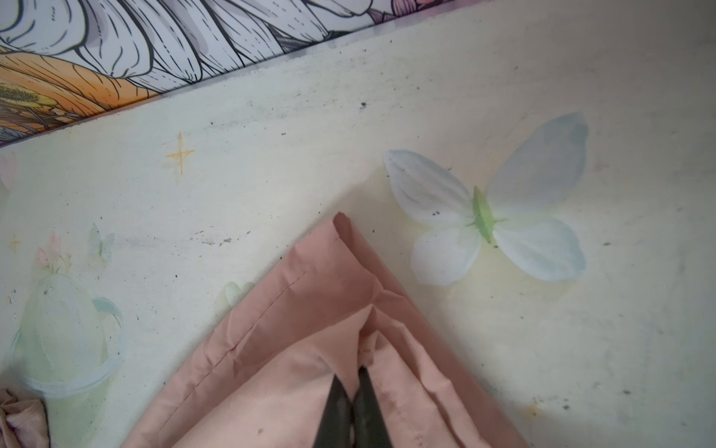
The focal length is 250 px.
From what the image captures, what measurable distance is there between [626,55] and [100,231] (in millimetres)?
446

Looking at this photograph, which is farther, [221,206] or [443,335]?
[221,206]

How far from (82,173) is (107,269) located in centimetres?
10.8

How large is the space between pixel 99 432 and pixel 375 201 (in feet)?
1.326

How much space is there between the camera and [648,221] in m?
0.123

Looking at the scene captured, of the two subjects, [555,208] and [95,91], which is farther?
[95,91]

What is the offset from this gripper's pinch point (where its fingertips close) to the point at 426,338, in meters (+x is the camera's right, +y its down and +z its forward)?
(0.047, 0.009, 0.060)

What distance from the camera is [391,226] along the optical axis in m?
0.167

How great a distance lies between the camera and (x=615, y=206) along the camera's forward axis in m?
0.127

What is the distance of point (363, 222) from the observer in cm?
17.3

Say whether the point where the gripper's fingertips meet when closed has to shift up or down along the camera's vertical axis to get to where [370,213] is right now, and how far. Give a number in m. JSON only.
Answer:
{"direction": "up", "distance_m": 0.064}

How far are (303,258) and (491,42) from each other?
0.561 feet

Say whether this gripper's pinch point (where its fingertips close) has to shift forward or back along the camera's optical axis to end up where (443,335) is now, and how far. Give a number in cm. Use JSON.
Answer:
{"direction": "forward", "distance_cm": 6.3}

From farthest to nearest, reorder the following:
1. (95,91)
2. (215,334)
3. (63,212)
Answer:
(63,212) → (95,91) → (215,334)

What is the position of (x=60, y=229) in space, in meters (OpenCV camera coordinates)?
(-0.353, -0.008, 0.303)

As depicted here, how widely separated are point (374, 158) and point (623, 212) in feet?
0.442

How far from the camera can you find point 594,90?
0.424ft

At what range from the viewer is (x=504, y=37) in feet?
0.467

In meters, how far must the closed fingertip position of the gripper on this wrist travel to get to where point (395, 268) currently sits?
0.084

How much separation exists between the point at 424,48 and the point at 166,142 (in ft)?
0.778

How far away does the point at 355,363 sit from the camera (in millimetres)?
89

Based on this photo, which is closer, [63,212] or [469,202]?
[469,202]

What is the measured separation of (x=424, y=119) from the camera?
0.518 ft

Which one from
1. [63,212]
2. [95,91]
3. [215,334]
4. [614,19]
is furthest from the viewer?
[63,212]

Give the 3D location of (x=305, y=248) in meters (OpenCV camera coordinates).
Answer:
(-0.033, 0.009, 0.181)

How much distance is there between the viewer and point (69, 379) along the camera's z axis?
0.305 m

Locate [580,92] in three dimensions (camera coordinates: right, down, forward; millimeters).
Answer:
(120, -70, 131)
